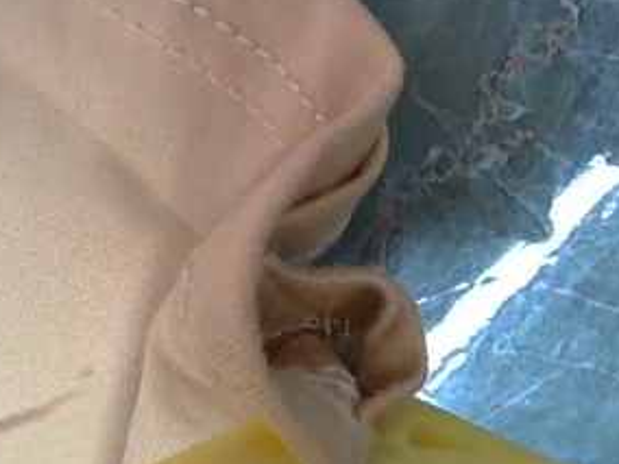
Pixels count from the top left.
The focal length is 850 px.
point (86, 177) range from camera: 4.3 inches.
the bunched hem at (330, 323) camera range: 3.9 inches.
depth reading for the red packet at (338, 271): No red packet in view.
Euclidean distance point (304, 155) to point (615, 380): 2.2 inches.
